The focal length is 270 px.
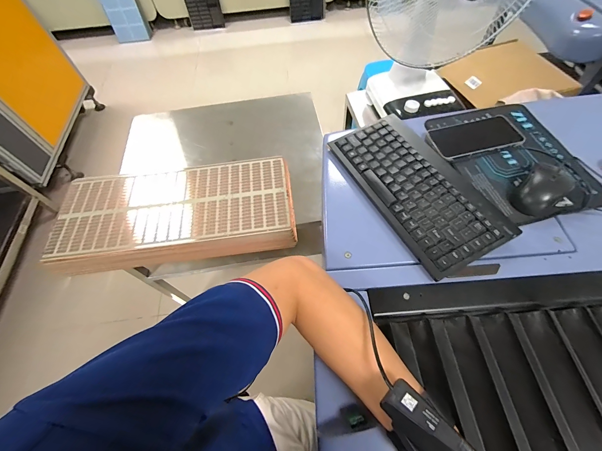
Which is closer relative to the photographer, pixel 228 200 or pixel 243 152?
pixel 228 200

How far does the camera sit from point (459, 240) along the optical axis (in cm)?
37.5

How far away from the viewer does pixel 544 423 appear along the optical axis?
0.947 feet

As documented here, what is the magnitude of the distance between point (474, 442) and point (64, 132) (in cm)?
243.1

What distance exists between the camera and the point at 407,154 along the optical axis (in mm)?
456

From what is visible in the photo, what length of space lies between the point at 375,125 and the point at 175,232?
53.1cm

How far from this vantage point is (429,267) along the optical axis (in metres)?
0.369

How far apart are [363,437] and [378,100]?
3.150 ft

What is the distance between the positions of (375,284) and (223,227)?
17.21 inches

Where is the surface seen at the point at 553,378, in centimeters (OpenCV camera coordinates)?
(29.9, 18.1, 31.6)

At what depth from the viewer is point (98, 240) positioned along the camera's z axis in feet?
2.222

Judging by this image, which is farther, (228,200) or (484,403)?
(228,200)

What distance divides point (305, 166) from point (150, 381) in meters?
0.804

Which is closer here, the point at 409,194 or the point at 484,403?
the point at 484,403

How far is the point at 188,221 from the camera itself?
2.262 feet

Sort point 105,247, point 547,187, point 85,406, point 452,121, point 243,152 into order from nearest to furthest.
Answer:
point 85,406
point 547,187
point 452,121
point 105,247
point 243,152

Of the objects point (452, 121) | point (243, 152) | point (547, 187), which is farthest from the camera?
point (243, 152)

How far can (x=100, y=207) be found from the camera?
75.4 centimetres

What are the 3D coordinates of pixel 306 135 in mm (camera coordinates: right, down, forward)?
(19, -338, 997)

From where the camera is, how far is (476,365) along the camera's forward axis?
32.5 cm

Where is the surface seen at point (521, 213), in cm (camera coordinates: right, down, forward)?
(34.6, -1.9, 41.8)

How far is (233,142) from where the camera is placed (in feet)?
3.083

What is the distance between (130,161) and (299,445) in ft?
3.449
